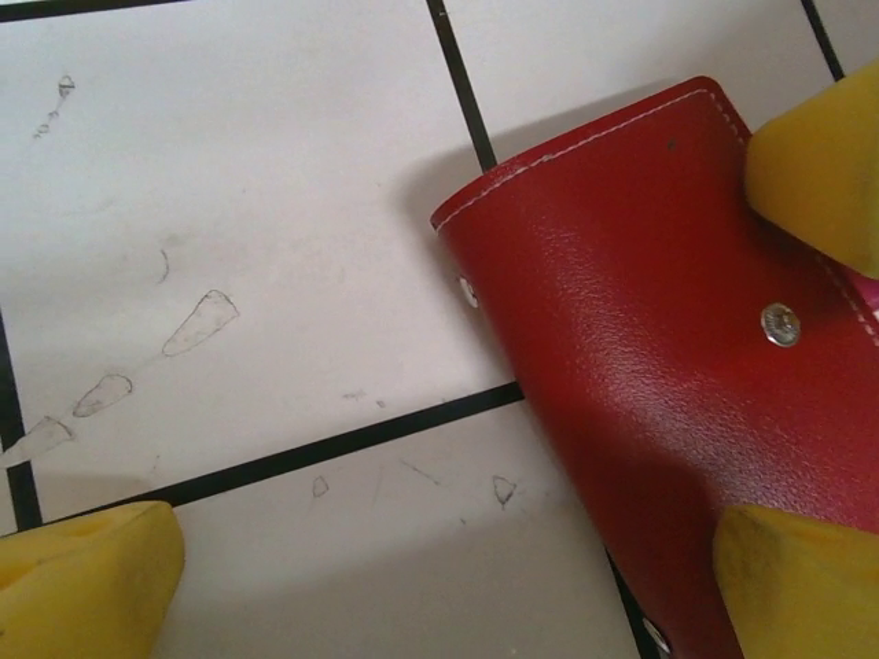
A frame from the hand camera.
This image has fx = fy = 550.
I need to point straight at the red cover seen at x=618, y=260. How much left/right, how much up/down, in cm? Number only. Positive means left and up.
-3.2, 4.0
Would moving the gripper 4 cm in its pointing direction leave it still before the red cover seen at x=618, y=260?
No
